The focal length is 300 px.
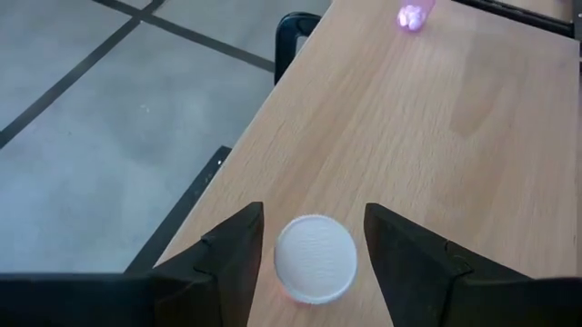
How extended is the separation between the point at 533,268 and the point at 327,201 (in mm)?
110

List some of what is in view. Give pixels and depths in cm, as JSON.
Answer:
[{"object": "light wood shelf", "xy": [436, 136], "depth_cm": 18.2}, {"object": "white-capped pink medicine bottle", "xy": [315, 259], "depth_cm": 8.8}]

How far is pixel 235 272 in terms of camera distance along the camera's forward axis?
0.068 m

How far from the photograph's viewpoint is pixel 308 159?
0.172 metres

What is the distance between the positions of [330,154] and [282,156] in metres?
0.028

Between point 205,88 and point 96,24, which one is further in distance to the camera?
point 96,24

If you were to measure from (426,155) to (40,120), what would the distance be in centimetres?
166.0

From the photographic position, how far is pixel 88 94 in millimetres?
1375

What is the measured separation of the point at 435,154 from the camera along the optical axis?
177 millimetres

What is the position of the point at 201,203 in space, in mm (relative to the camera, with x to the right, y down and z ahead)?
(-49, 20, 157)

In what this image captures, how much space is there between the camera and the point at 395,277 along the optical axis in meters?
0.083

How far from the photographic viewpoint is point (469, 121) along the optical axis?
0.189 meters

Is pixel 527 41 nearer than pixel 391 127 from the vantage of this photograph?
No

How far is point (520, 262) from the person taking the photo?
0.493 feet

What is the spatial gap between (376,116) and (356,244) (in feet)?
0.272

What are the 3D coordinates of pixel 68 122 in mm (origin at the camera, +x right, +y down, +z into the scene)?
(-1003, -196, 1303)

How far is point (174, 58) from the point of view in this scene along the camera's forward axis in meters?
1.503

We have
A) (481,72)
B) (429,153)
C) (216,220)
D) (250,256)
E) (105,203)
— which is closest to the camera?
(250,256)
